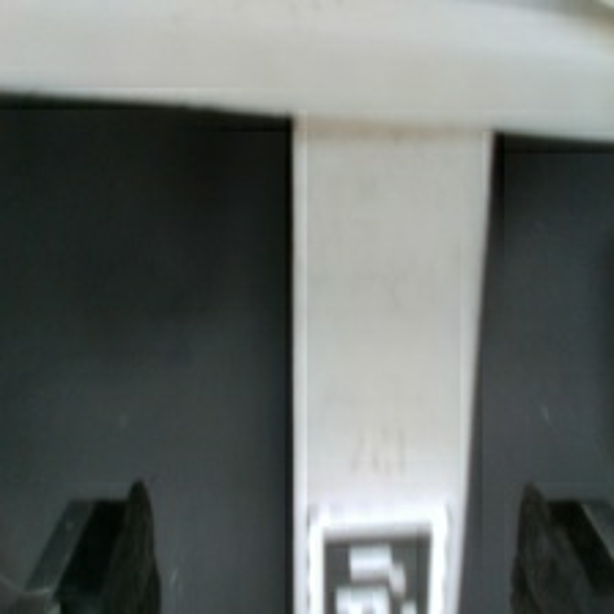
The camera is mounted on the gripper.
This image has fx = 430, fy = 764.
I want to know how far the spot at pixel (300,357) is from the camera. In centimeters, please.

7.2 cm

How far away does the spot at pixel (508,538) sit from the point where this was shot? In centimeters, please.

11.9 cm

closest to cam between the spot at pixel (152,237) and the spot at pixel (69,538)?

the spot at pixel (69,538)

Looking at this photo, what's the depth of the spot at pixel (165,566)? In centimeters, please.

11.3 cm

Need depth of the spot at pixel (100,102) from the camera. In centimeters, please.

9.1 cm

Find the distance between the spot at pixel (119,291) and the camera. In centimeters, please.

9.9 cm

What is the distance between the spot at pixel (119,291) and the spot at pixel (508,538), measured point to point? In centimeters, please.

10.6 cm

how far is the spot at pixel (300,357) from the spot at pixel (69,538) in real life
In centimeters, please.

4.1 cm

